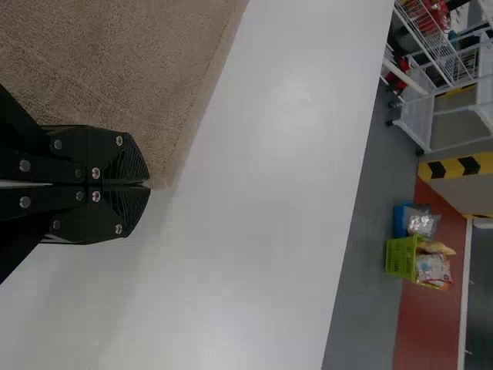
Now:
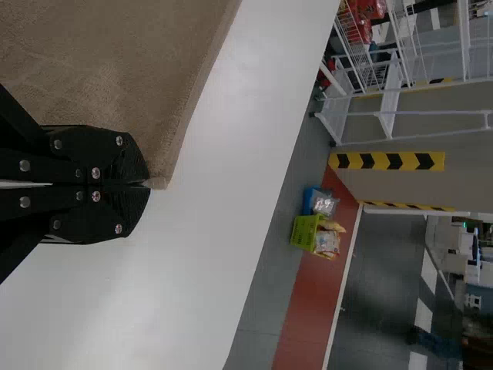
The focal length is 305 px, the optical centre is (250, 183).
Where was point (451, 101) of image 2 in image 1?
out of view
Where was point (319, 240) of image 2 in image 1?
[421, 266]
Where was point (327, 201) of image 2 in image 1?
[425, 218]
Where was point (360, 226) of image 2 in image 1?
[473, 245]
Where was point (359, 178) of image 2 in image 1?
[462, 188]
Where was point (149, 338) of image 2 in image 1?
out of view
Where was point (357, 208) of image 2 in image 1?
[464, 224]
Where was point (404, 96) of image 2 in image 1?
out of view
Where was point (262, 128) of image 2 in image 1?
[315, 121]
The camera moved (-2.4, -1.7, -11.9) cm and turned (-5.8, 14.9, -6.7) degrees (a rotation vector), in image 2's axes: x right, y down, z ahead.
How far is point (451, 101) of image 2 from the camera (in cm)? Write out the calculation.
Same point in image 1: out of view, so can't triangulate
Depth by eye ≈ 207.5 cm
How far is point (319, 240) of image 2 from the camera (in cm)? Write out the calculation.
Same point in image 1: (421, 266)
Lens distortion: small
Without the rotation = (421, 266) rotated by (5.8, -14.9, 6.7) degrees = (318, 240)
Disparity in x = 318 - 319 = -1 px, too small to triangulate
Depth by eye ≈ 190.6 cm
